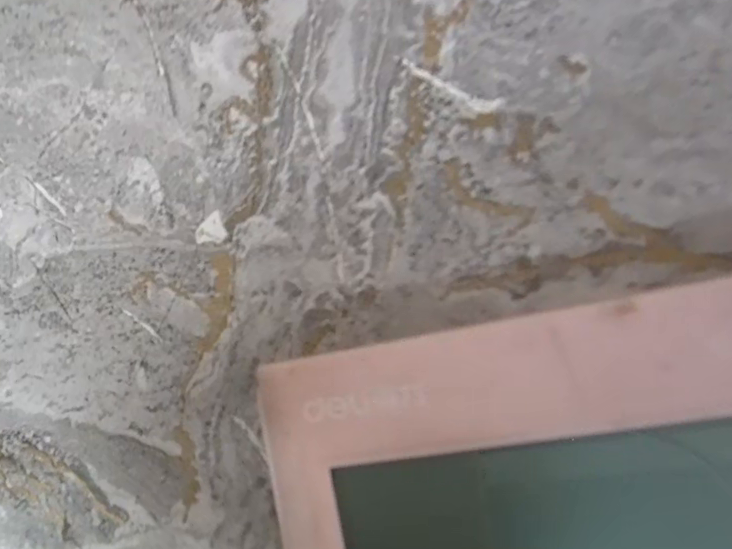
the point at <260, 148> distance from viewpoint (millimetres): 134
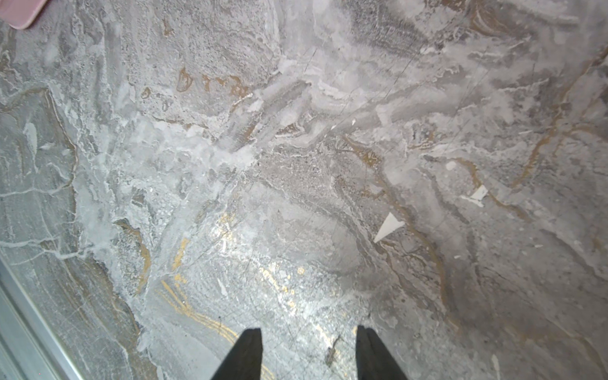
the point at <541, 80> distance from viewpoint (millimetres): 136
